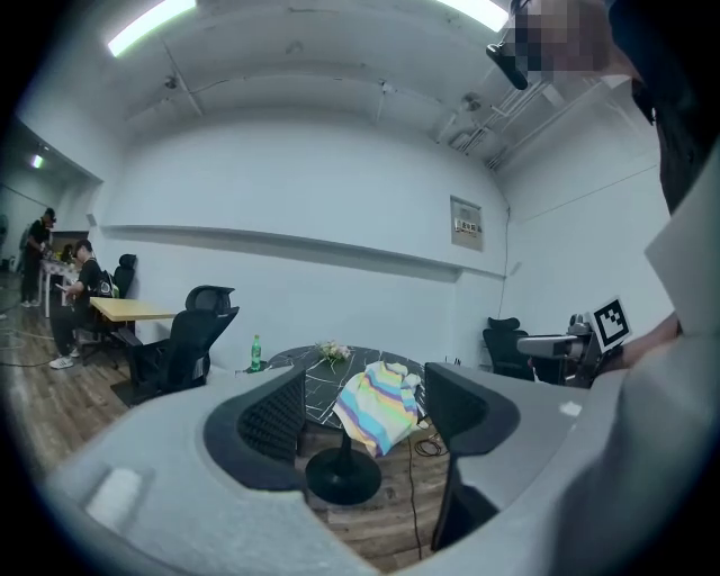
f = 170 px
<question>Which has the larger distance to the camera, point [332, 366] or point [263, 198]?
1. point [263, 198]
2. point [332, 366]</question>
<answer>1</answer>
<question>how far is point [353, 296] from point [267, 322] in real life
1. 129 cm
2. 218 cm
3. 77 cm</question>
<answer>3</answer>
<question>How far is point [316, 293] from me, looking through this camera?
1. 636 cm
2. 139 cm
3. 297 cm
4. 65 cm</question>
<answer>2</answer>
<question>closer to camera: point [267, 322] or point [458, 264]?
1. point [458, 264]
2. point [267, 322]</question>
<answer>2</answer>
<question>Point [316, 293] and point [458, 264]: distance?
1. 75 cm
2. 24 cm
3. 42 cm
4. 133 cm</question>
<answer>4</answer>
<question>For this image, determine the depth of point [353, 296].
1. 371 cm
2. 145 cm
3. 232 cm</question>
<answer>2</answer>
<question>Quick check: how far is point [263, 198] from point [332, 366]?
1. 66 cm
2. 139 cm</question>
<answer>2</answer>
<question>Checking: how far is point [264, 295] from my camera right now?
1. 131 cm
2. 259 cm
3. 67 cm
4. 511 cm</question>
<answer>1</answer>
